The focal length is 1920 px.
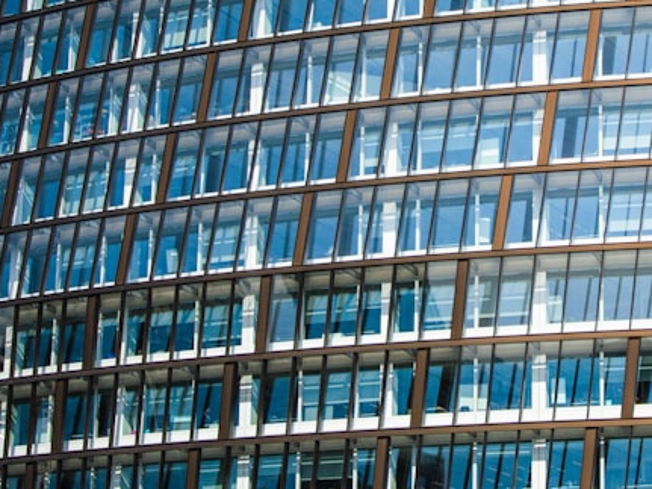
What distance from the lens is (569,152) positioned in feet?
200

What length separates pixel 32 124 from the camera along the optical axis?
73.8 m

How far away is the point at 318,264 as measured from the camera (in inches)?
2516

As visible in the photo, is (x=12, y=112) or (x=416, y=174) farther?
(x=12, y=112)

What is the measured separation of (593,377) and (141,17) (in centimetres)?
2336

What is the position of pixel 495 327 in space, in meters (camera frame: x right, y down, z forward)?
(5.35, 2.63, 60.67)

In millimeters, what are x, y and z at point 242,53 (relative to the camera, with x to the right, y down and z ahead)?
(-2957, -6769, 68304)

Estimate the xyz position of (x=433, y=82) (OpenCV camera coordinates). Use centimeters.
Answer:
(358, -540, 6389)

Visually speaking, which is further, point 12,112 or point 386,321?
point 12,112

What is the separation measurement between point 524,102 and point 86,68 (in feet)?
61.1

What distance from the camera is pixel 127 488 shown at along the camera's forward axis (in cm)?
6699

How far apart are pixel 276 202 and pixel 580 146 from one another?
11.0 meters

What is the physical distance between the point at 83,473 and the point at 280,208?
1180 centimetres

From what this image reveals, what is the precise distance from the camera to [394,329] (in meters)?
62.2

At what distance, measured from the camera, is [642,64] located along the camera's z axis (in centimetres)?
6062

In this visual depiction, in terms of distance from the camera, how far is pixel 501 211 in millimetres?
61397

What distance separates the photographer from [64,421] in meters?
69.3

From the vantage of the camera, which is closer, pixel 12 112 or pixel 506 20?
pixel 506 20

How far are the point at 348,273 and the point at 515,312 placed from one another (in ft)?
20.0

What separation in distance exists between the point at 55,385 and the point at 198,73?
12276mm

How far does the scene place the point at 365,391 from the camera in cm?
6232
